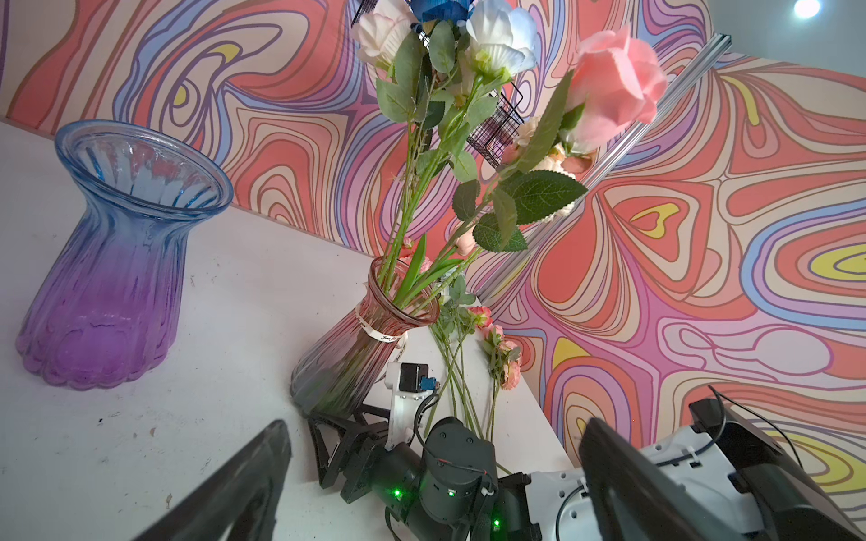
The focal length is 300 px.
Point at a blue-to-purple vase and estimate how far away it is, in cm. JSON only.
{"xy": [100, 322], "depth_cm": 25.2}
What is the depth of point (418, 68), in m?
0.32
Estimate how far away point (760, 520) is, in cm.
23.0
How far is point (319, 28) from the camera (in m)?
0.52
